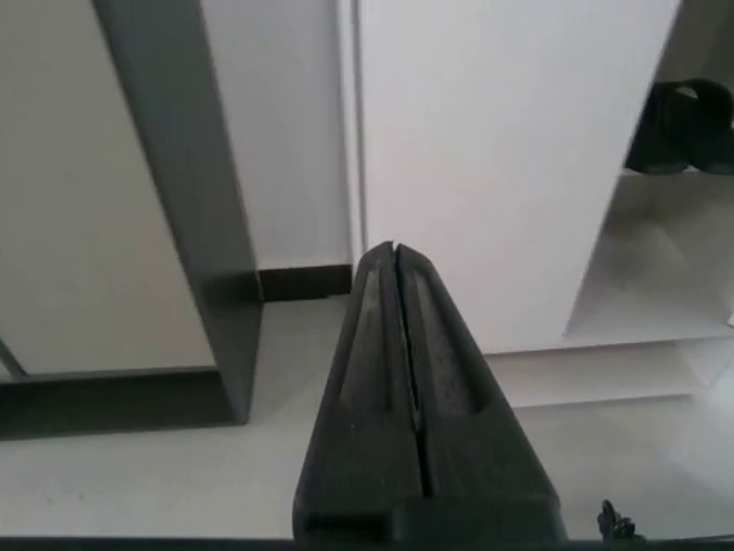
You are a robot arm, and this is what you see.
depth check: pixel <92, 104> beyond pixel <289, 152>? Answer yes or no.
no
depth check: pixel <80, 221> beyond pixel <551, 381>? Answer yes or no.
no
depth check: pixel <46, 140> beyond pixel <641, 161>? Answer yes or no.
no
Let me know the depth of pixel <26, 309>.
526 mm
